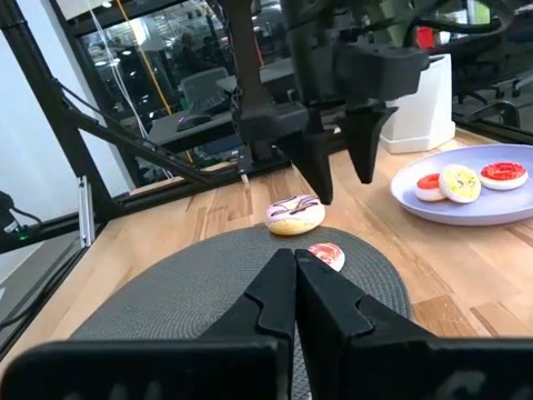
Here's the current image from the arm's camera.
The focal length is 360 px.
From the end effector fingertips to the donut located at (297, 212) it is 367 mm.
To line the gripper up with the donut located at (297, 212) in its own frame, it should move 33 mm to the right and 125 mm down.
